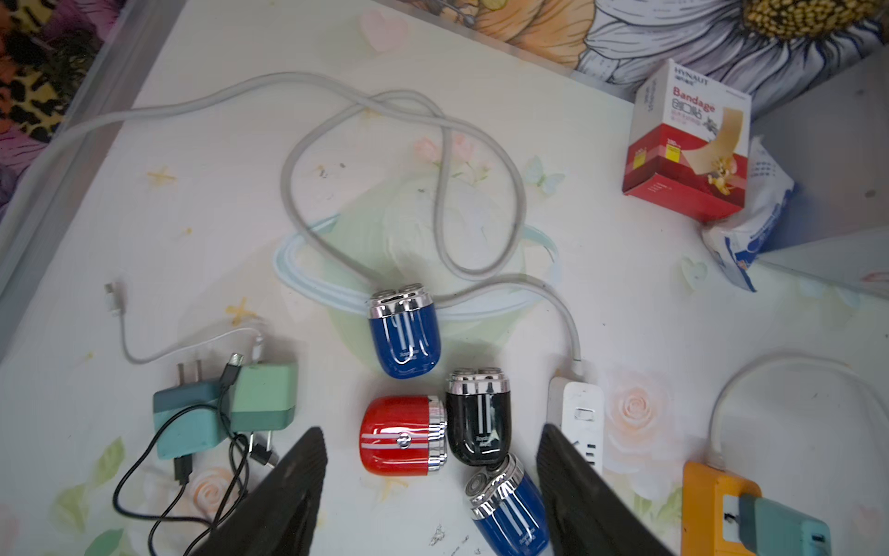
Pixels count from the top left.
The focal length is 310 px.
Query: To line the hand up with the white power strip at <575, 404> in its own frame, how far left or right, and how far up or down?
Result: Right by 12.4 cm and down by 13.6 cm.
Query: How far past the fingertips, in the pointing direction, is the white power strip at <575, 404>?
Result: 13.3 cm.
